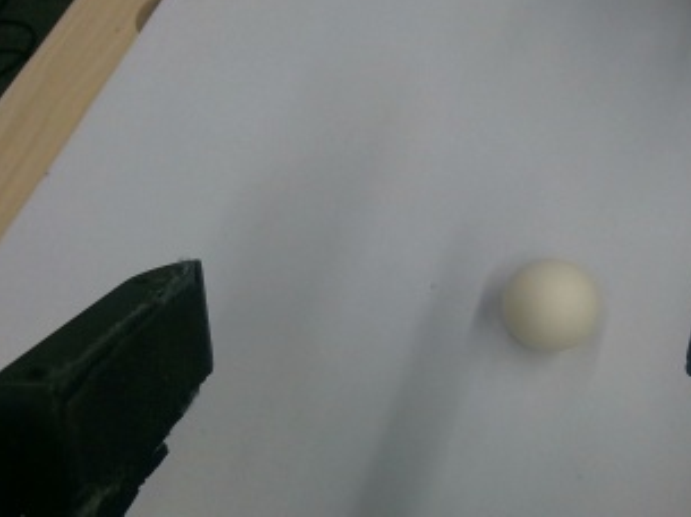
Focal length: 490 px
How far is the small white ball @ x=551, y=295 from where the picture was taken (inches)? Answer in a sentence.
The camera sees the small white ball @ x=551, y=295 at a depth of 7.9 in.

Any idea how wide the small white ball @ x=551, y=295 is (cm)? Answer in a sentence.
A grasp on the small white ball @ x=551, y=295 requires a jaw opening of about 3.9 cm.

